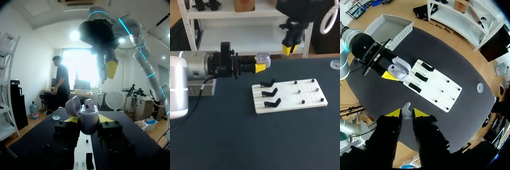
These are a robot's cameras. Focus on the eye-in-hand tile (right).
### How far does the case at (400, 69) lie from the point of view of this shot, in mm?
I'd say 156 millimeters.

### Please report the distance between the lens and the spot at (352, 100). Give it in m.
It's roughly 1.097 meters from the lens.

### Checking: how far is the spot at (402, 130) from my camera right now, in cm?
Estimated at 38.0 centimeters.

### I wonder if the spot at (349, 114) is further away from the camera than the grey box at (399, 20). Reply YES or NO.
YES

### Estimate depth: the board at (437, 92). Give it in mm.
Approximately 387 millimeters.

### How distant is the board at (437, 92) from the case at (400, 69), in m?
Roughly 0.271 meters in a straight line.

